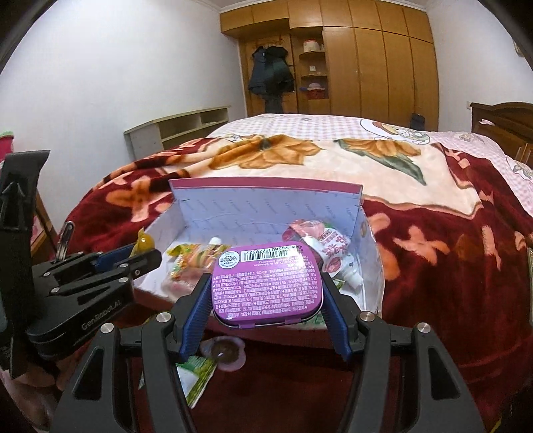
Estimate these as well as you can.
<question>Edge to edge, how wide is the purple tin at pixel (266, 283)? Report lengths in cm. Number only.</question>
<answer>5.7</answer>
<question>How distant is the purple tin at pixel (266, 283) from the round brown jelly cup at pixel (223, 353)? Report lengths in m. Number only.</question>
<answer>0.123</answer>
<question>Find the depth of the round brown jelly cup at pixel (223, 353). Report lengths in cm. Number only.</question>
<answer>16.7</answer>
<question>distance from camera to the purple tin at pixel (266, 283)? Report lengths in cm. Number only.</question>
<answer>10.1</answer>
